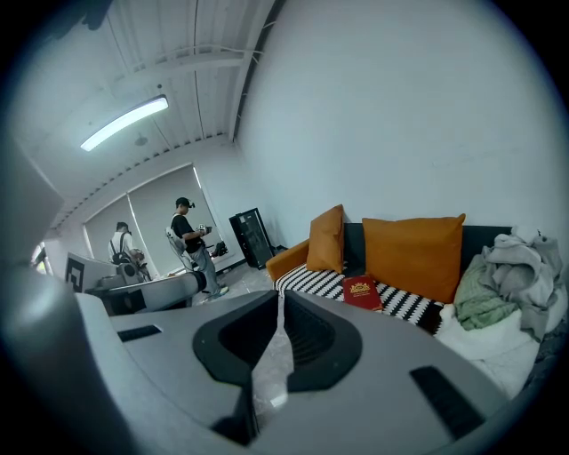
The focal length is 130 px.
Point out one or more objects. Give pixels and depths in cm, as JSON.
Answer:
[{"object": "red book", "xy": [363, 291], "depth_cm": 61.3}]

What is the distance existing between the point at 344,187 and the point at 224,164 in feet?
8.258

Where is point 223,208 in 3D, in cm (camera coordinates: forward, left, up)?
(256.0, 124.1, 36.9)

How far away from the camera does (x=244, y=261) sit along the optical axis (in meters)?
2.747

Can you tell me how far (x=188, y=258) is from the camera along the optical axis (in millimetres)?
1770

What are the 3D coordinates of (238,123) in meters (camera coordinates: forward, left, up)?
(2.051, 0.855, 1.883)

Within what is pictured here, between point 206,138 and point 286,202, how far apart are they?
2335 millimetres

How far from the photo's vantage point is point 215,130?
7.163ft

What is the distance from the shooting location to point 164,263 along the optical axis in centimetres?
218.8

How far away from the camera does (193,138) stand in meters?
2.082

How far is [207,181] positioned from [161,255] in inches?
71.17

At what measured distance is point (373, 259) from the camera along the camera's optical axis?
675 mm

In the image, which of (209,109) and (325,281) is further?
(209,109)

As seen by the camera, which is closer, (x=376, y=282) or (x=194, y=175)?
(x=376, y=282)

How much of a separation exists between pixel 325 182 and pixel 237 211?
2.045 metres

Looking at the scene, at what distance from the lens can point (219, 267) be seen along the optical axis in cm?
257.4

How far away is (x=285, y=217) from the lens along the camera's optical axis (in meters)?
2.003

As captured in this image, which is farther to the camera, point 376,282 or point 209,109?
point 209,109
